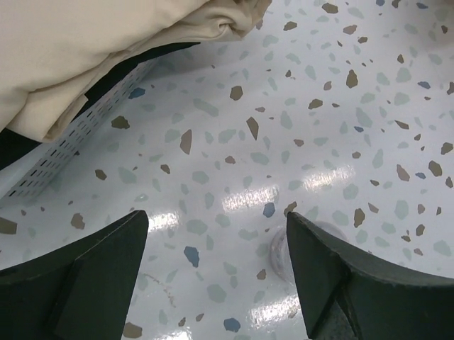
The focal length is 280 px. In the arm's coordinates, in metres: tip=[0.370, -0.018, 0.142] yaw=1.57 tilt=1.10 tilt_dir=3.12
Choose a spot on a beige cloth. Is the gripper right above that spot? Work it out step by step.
Beige cloth: at (60, 45)
Spot straight below the gripper: (215, 231)
Offset right in the image ≈ -0.082 m
Offset up in the image ≈ 0.087 m
Image right, in the arm's axes = (cos(yaw), sin(yaw)) = (cos(1.57), sin(1.57)) = (0.001, 1.000)
Image up, in the arm's axes = (-sin(yaw), cos(yaw)) = (-1.000, 0.001)
Move = offset right · image right + offset up · image up = -0.082 · (0.001, 1.000) + 0.087 · (-1.000, 0.001) = (-0.087, -0.082) m
Goal = tip + move = (0.370, -0.018) + (-0.087, -0.082) = (0.283, -0.100) m
Length of the move = √((-0.087)² + (-0.082)²) = 0.120 m
Lined up (within 0.02 m)? 0.120 ≥ 0.02, so no
